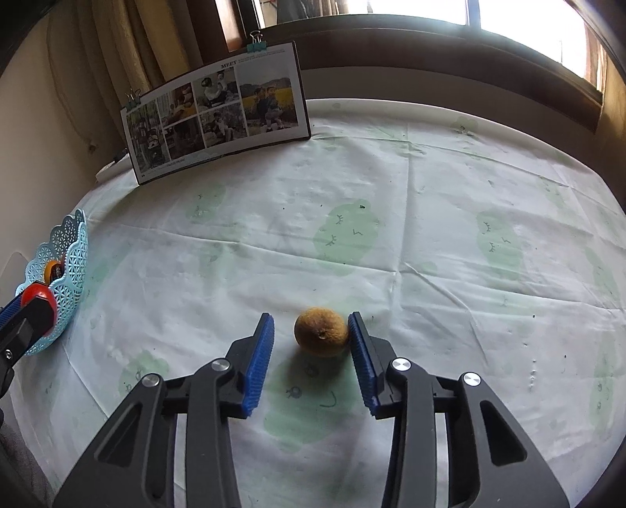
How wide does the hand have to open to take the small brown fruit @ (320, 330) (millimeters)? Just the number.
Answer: 25
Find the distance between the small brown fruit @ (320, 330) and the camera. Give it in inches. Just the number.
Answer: 4
